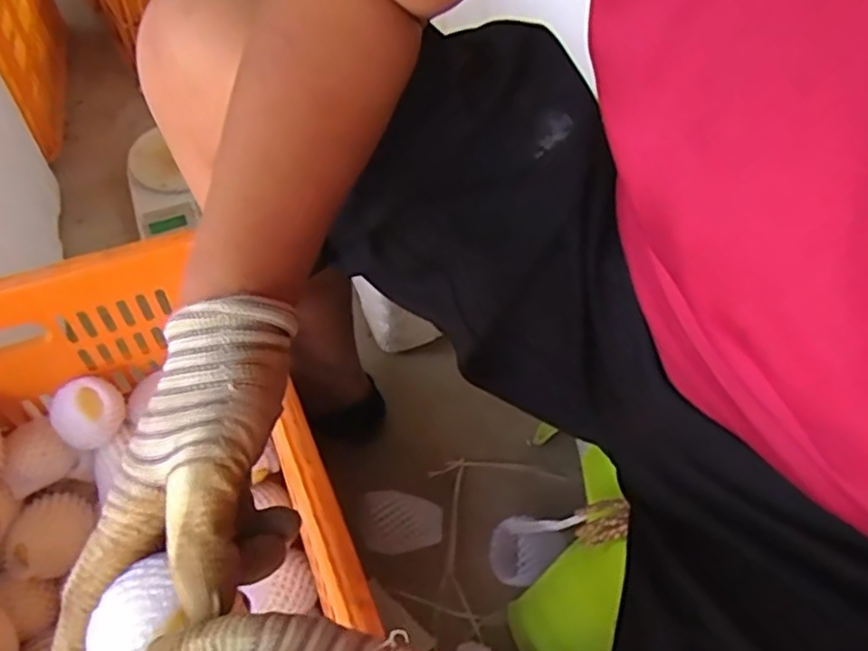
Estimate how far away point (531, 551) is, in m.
0.590
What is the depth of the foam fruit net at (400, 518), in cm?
66.3
